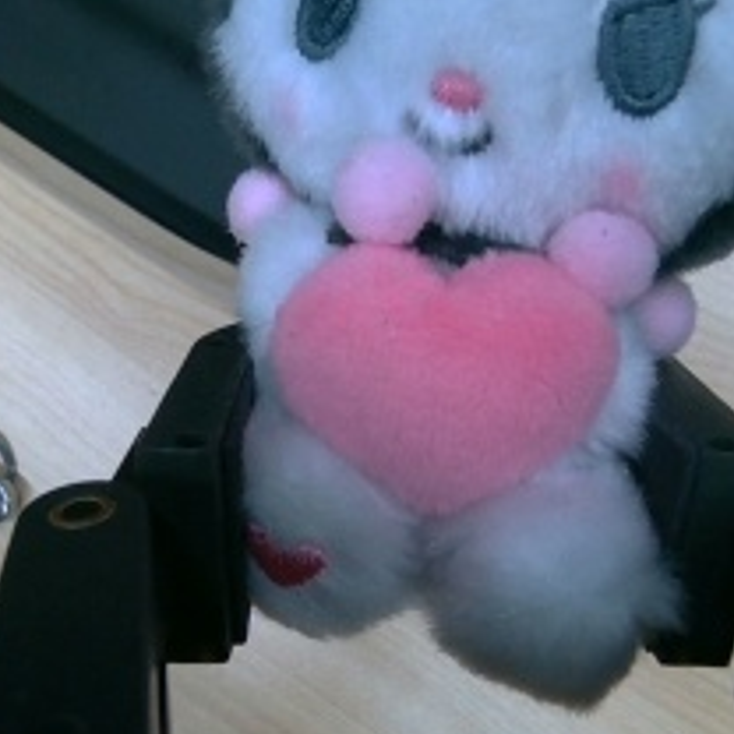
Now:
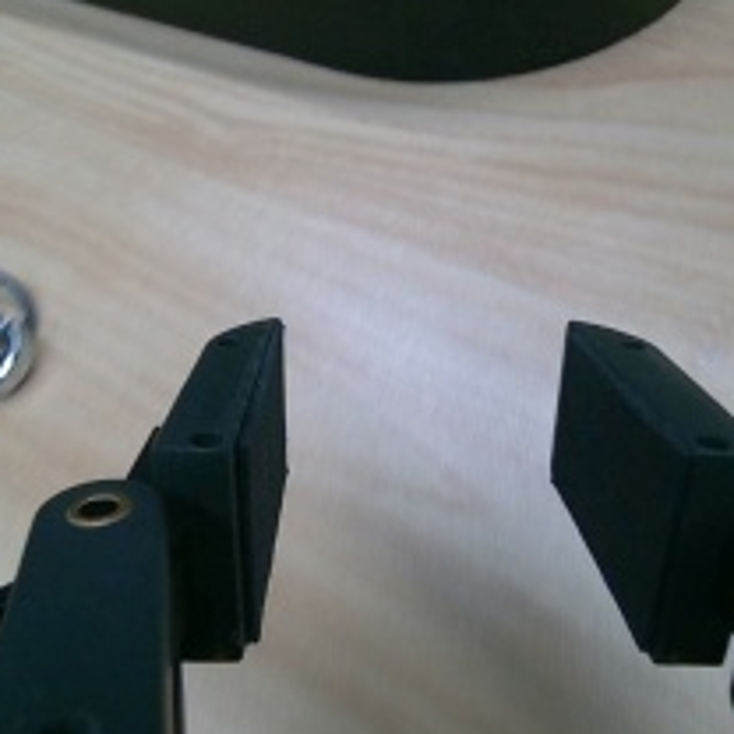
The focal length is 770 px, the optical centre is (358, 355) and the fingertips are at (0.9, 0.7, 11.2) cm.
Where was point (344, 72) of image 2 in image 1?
[210, 254]
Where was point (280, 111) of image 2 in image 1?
[163, 286]
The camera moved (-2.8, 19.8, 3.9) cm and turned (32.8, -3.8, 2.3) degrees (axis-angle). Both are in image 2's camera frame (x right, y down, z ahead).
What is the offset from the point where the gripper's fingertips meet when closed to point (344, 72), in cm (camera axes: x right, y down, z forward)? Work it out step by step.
Same point in image 1: (210, 254)
Lens distortion: small
Corrected for the turn = (210, 254) rotated by (-32.8, 3.8, -2.3) degrees = (257, 724)
Parallax in y = 724 - 72 = 652 px
Pixels from centre = 724 - 355 = 369 px
Depth = (focal length * move down - pixels from centre * move ahead) / parallax = (770 * 19.8 - 369 * 3.9) / 652 = (15246 - 1439.1) / 652 = 13806.9 / 652 = 21.2 cm
Right of the camera = (x - centre x) * depth / focal length = (344 - 358) * 21.2 / 770 = -0.4 cm
Down from the camera = (y - centre y) * depth / focal length = (72 - 355) * 21.2 / 770 = -7.8 cm
Offset = (right, down, depth) - fingertips = (-0.4, -7.8, 21.2) - (0.9, 0.7, 11.2) = (-1.3, -8.5, 10.0) cm
Would closing now pinch that exact spot? no
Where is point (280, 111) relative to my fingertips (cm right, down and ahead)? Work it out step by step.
Same point in image 1: (163, 286)
Lens distortion: small
Corrected for the turn = (163, 286) rotated by (-32.8, 3.8, -2.3) degrees = (204, 765)
Parallax in y = 765 - 111 = 654 px
Pixels from centre = 765 - 355 = 410 px
Depth = (focal length * move down - pixels from centre * move ahead) / parallax = (770 * 19.8 - 410 * 3.9) / 654 = (15246 - 1599) / 654 = 13647 / 654 = 20.9 cm
Right of the camera = (x - centre x) * depth / focal length = (280 - 358) * 20.9 / 770 = -2.1 cm
Down from the camera = (y - centre y) * depth / focal length = (111 - 355) * 20.9 / 770 = -6.6 cm
Offset = (right, down, depth) - fingertips = (-2.1, -6.6, 20.9) - (0.9, 0.7, 11.2) = (-3.0, -7.3, 9.7) cm
Would closing now pinch that exact spot? no
